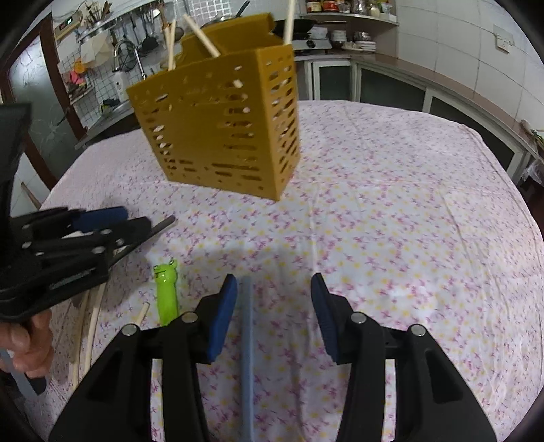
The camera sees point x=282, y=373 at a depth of 4.1 inches.
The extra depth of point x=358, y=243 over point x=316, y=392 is 2.3 inches.
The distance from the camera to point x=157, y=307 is 5.4 inches.
